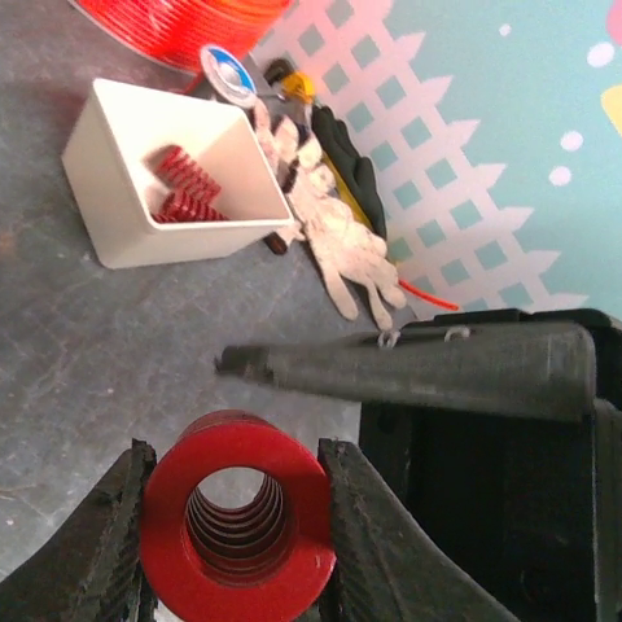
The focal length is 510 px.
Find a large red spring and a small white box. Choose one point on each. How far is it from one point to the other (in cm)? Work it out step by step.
Large red spring: pixel (255, 563), depth ≈ 8.4 cm
Small white box: pixel (128, 122), depth ≈ 36.4 cm
Gap in the image plane ≈ 20.1 cm
Depth gap = 36.4 - 8.4 = 28.0 cm
Straight-line distance = √(gap in the image plane² + depth gap²) = √(20.1² + 28.0²) = 34.5 cm
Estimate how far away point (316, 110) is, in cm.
65.5
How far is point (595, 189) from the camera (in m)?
0.559
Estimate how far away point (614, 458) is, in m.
0.113
